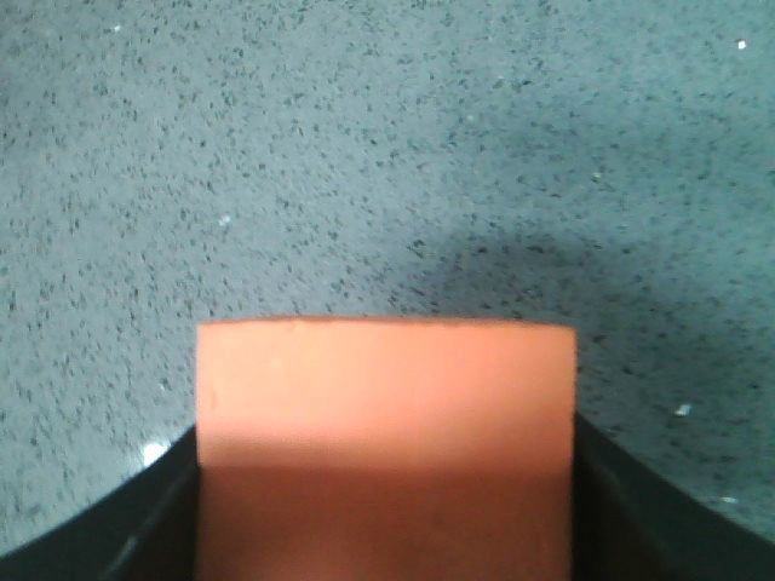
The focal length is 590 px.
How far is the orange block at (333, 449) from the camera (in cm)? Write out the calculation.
Physical size ≈ 5.7 cm
Edge pixels: (199, 449), (572, 449)
Size in the image = 572 - 199 = 373 px
Distance from the camera = focal length × physical size / size in the image = 590 × 5.7 / 373 = 9.0 cm
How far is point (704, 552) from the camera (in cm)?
6.7
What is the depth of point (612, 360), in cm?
21.0
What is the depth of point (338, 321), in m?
0.09
